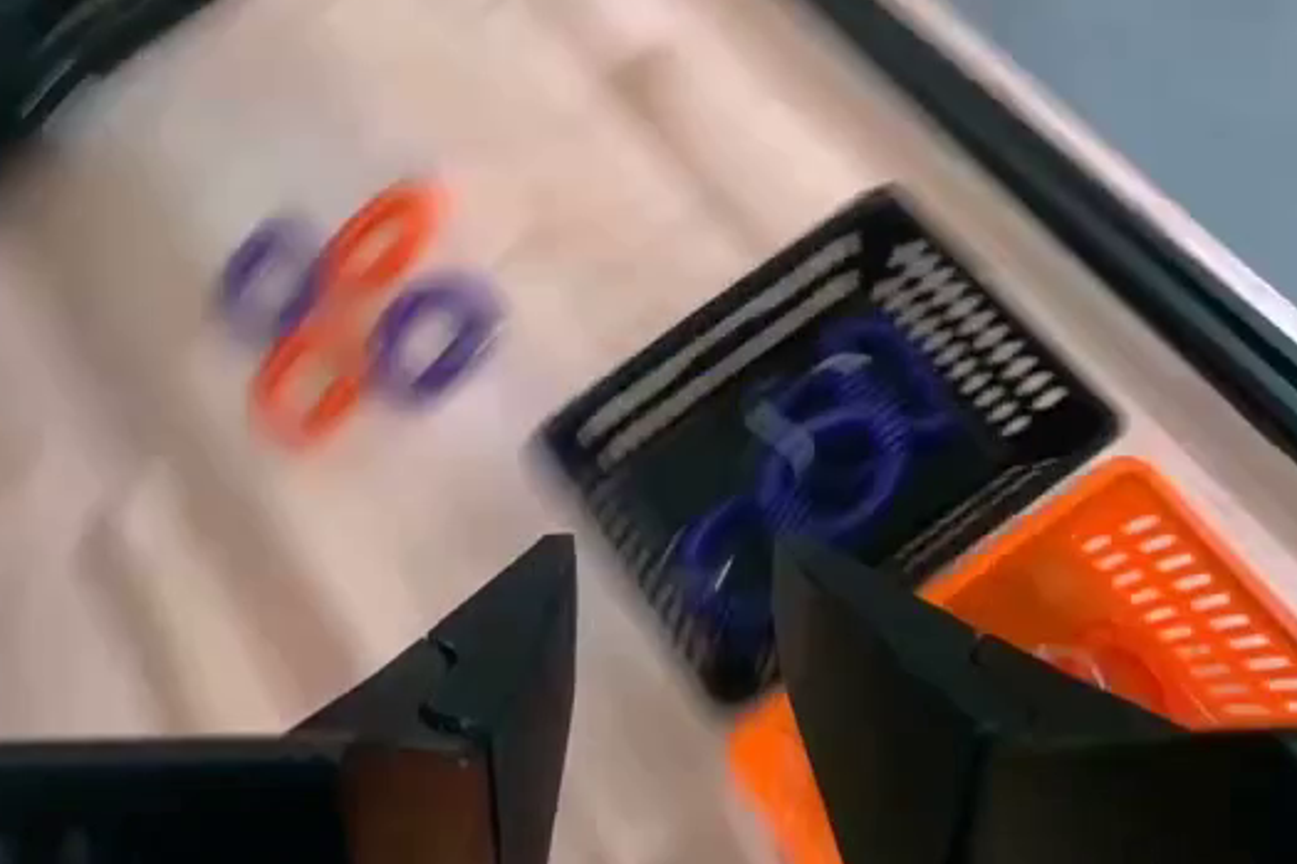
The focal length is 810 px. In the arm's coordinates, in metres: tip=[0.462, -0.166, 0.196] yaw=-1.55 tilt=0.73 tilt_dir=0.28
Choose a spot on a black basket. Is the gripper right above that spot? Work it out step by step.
Black basket: at (857, 365)
Where the gripper would land: (756, 655)
Gap right in the image ~ 0.043 m
Gap up in the image ~ 0.104 m
Image right, in the arm's axes = (cos(yaw), sin(yaw)) = (cos(-1.55), sin(-1.55)) = (0.021, -1.000)
Image up, in the arm's axes = (-sin(yaw), cos(yaw)) = (1.000, 0.021)
Move = gap right * image right + gap up * image up = 0.043 * (0.021, -1.000) + 0.104 * (1.000, 0.021) = (0.105, -0.041) m
New position = tip + move = (0.462, -0.166) + (0.105, -0.041) = (0.567, -0.207) m
Length of the move = sqrt(0.105**2 + (-0.041)**2) = 0.113 m
Lined up (within 0.02 m)? 0.113 >= 0.02, so no
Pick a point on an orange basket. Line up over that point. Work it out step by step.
Orange basket: at (1110, 585)
Where the gripper would land: (756, 655)
Gap right in the image ~ 0.118 m
Gap up in the image ~ 0.023 m
Image right, in the arm's axes = (cos(yaw), sin(yaw)) = (cos(-1.55), sin(-1.55)) = (0.021, -1.000)
Image up, in the arm's axes = (-sin(yaw), cos(yaw)) = (1.000, 0.021)
Move = gap right * image right + gap up * image up = 0.118 * (0.021, -1.000) + 0.023 * (1.000, 0.021) = (0.025, -0.118) m
New position = tip + move = (0.462, -0.166) + (0.025, -0.118) = (0.487, -0.284) m
Length of the move = sqrt(0.025**2 + (-0.118)**2) = 0.121 m
Lined up already (within 0.02 m)? 0.121 >= 0.02, so no
